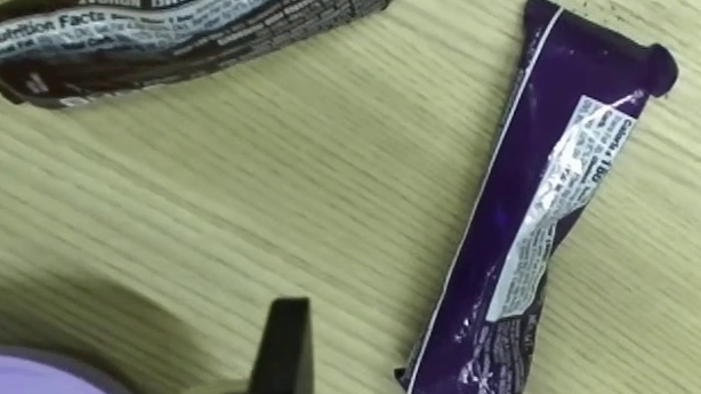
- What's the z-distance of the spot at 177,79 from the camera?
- It's about 24.2 cm away.
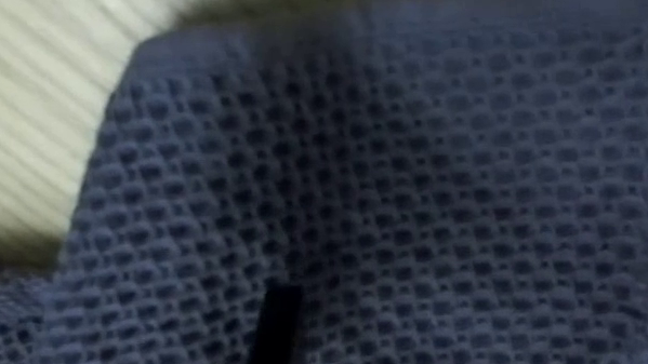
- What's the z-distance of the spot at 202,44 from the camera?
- It's about 14.2 cm away.
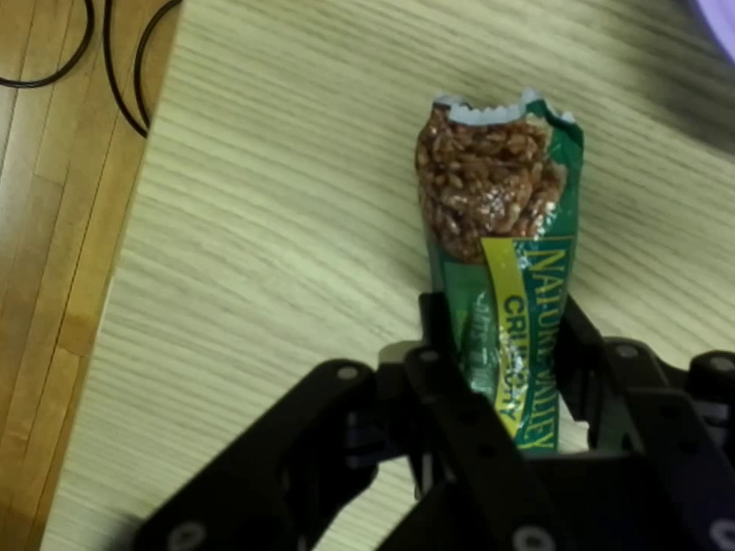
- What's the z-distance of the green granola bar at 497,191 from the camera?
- It's about 13.2 cm away.
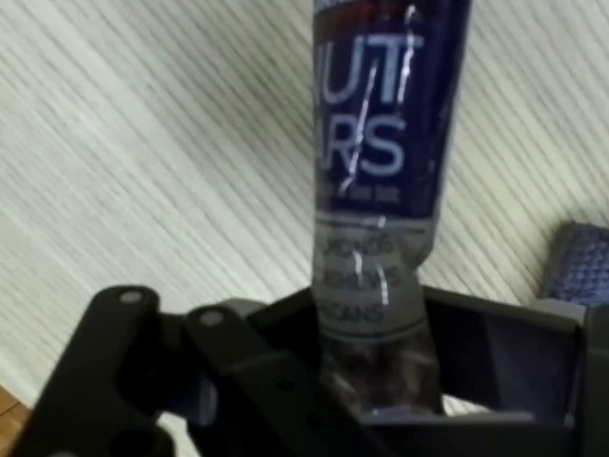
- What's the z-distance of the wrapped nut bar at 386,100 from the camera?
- It's about 12.1 cm away.
